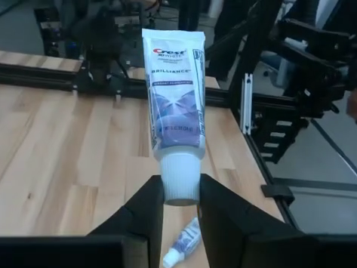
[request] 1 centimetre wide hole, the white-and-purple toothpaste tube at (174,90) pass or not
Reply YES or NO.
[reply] NO
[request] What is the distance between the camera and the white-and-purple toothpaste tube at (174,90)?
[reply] ~116 millimetres
